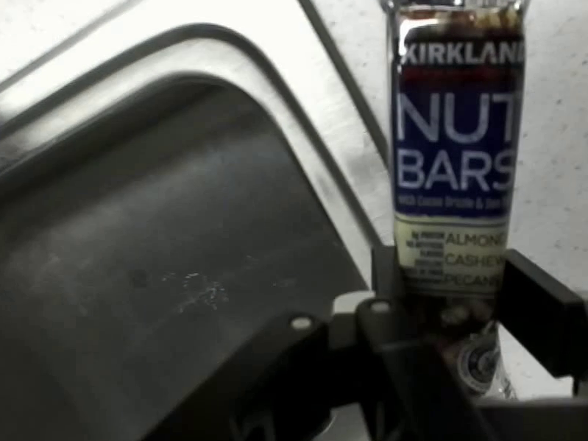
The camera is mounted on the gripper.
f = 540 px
Find the distance between the bar at (458, 132) and the camera. 125 mm
Of the two, the point at (39, 277) and the point at (43, 146), which one is farther back? the point at (39, 277)
What distance is the point at (210, 122) from the camera at? 431 mm
depth of the point at (180, 306) 514 mm
Distance of the point at (44, 224) from the lens? 510 mm
How far away from the viewer does the point at (23, 4) sit? 308 mm
So how far is the bar at (458, 132) from the point at (44, 224)? 466 mm
What's the depth of the point at (126, 285) in this frame? 518 mm
